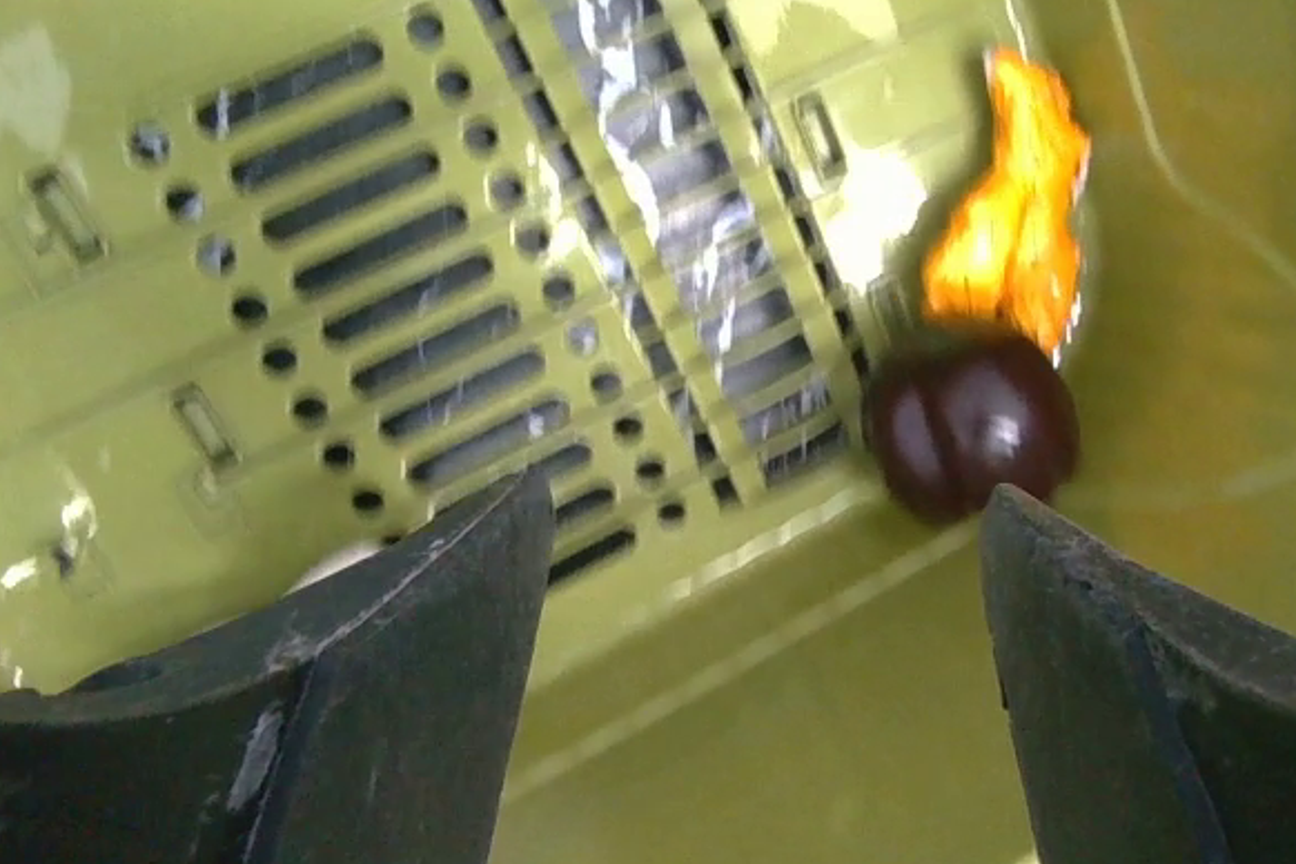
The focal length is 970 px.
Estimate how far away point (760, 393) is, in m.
0.31
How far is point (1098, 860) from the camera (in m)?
0.09
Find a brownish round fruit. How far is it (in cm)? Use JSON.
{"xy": [969, 417], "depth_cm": 27.2}
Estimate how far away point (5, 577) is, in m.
0.25
